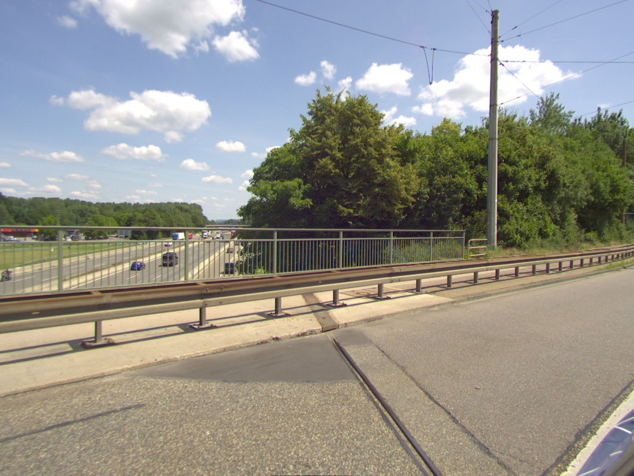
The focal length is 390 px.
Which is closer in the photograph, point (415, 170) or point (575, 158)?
point (415, 170)

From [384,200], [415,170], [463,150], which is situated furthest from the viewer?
[463,150]

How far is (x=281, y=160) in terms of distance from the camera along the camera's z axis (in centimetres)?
1758

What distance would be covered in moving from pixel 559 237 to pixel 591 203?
44.9 feet

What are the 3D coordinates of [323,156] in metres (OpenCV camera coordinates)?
(0.28, -3.74, 18.62)

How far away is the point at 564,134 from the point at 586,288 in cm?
3979

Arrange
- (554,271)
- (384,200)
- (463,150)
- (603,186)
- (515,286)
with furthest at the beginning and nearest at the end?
(603,186)
(463,150)
(384,200)
(554,271)
(515,286)

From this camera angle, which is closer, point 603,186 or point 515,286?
point 515,286

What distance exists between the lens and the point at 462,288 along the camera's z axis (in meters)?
9.85

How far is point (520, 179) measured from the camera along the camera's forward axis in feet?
73.1

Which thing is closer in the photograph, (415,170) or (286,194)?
(286,194)

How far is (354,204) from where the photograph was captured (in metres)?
17.3

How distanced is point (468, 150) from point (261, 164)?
1189 cm

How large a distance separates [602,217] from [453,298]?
36.8 m

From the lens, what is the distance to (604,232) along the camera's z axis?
119 feet

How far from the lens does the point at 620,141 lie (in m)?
52.2

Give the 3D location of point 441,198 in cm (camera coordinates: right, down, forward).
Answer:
(745, -230, 2372)

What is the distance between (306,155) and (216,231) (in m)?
8.97

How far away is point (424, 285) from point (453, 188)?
12.5 metres

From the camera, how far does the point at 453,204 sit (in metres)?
20.8

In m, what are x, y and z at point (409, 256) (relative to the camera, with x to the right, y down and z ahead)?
(4.24, 0.84, 18.16)

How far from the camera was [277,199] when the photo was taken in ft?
55.5

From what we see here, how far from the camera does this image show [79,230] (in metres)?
7.42
